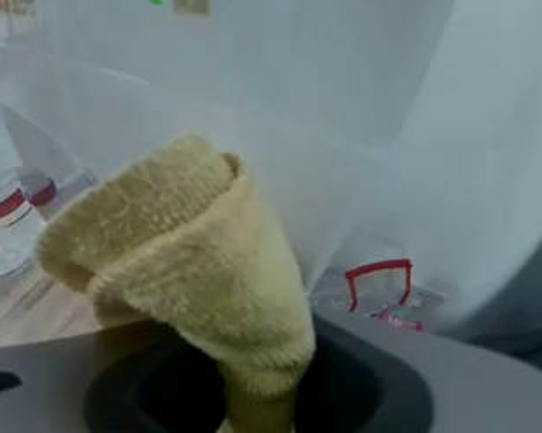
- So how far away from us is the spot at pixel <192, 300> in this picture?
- 64 millimeters
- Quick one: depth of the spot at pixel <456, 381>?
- 55 millimeters
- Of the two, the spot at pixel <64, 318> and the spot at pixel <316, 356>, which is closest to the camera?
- The spot at pixel <316, 356>
